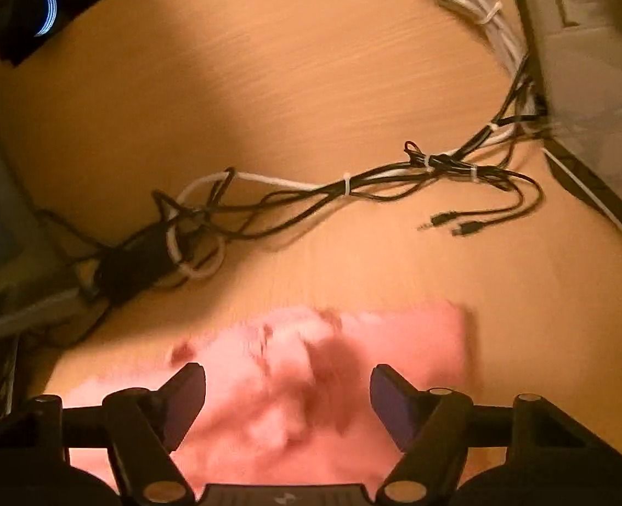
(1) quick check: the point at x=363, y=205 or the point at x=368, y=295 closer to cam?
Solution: point at x=368, y=295
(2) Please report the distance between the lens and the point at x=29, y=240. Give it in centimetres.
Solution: 23.5
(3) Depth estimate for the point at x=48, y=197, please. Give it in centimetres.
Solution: 43.2
